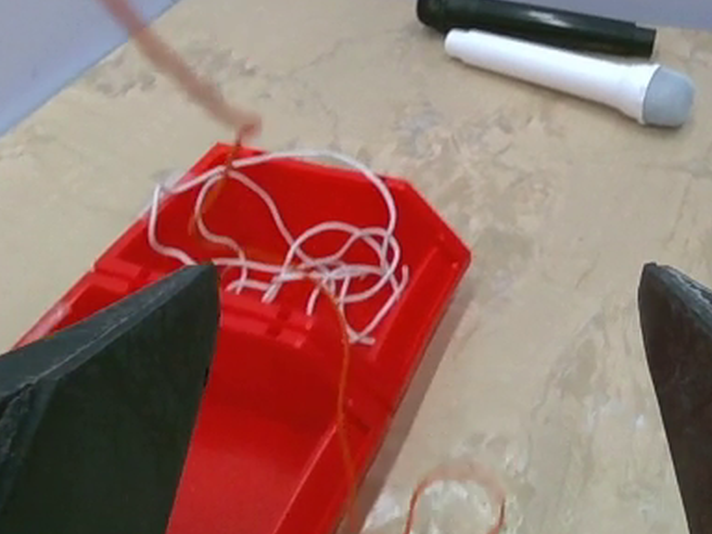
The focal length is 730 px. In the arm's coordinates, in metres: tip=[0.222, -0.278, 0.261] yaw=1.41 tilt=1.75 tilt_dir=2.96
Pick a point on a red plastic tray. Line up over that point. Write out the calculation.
Red plastic tray: pixel (262, 494)
Going straight down, the gripper lands: below the image
Offset right in the image ≈ -0.114 m
Offset up in the image ≈ 0.089 m
Image right, in the arm's axes = (cos(yaw), sin(yaw)) = (cos(1.41), sin(1.41)) = (0.160, 0.987)
Image up, in the arm's axes = (-sin(yaw), cos(yaw)) = (-0.987, 0.160)
Move = offset right * image right + offset up * image up = -0.114 * (0.160, 0.987) + 0.089 * (-0.987, 0.160) = (-0.106, -0.098) m
Goal = tip + move = (0.222, -0.278) + (-0.106, -0.098) = (0.116, -0.376) m
Distance to move = sqrt((-0.106)^2 + (-0.098)^2) = 0.144 m
Lined up to begin with (within 0.02 m)? 0.144 >= 0.02, so no
